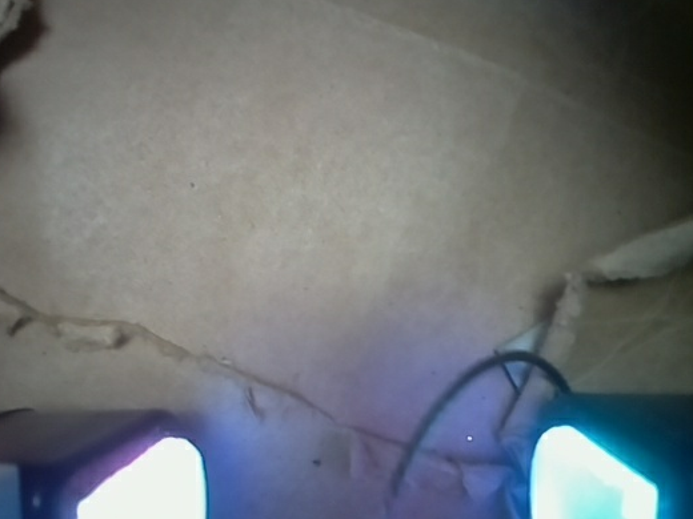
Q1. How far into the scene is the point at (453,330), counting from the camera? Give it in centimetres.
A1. 6.7

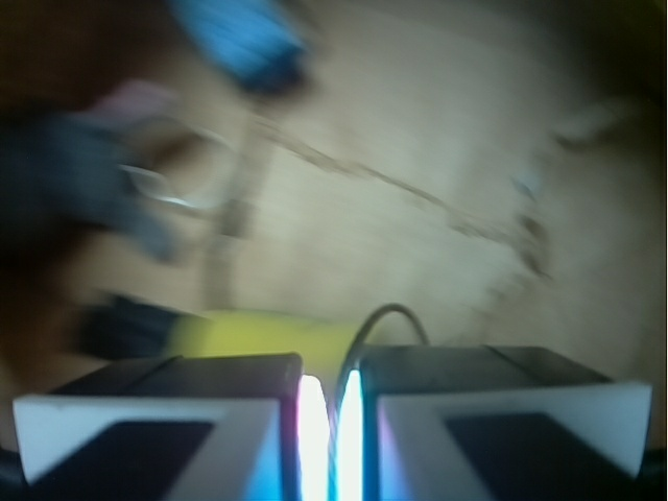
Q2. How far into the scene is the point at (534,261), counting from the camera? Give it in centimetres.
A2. 12.0

